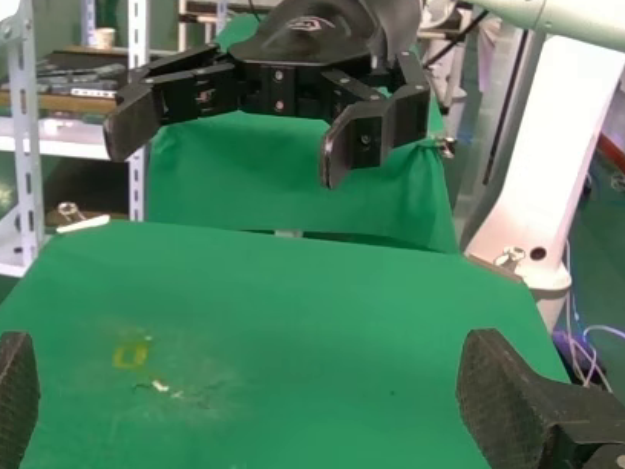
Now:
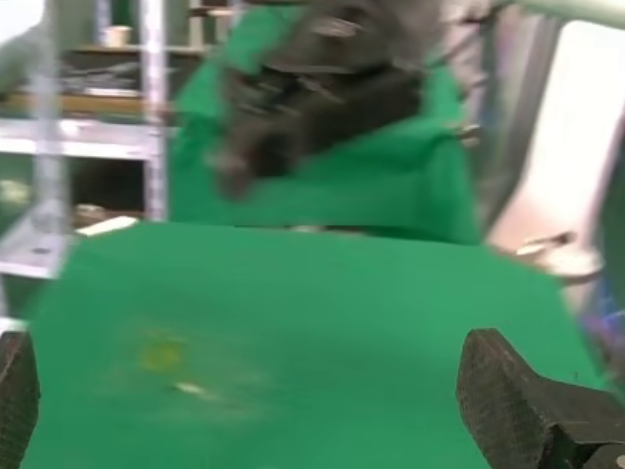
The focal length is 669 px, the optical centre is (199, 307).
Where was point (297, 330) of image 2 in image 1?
[273, 331]
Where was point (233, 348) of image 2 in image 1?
[208, 348]
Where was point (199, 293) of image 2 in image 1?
[176, 292]
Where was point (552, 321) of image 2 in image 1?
[533, 329]
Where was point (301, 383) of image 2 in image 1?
[274, 384]
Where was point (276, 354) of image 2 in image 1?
[251, 355]
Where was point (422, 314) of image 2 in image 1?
[397, 319]
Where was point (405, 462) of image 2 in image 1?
[376, 464]
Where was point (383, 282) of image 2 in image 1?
[360, 286]
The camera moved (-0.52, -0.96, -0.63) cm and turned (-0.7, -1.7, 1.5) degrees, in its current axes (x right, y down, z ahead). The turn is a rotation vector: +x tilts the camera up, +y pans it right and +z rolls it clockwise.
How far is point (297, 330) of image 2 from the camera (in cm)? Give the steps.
In image 1: (273, 331)
Lens distortion: small
Corrected for the turn = (273, 331) rotated by (0.7, 1.7, -1.5) degrees = (294, 321)
Shift in y = 321 - 330 = -9 px, too small to triangulate
Depth by eye: about 71.1 cm
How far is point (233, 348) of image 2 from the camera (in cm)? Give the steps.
In image 1: (208, 348)
Lens distortion: small
Corrected for the turn = (208, 348) rotated by (0.7, 1.7, -1.5) degrees = (229, 339)
Shift in y = 339 - 348 = -9 px, too small to triangulate
Depth by eye: about 68.9 cm
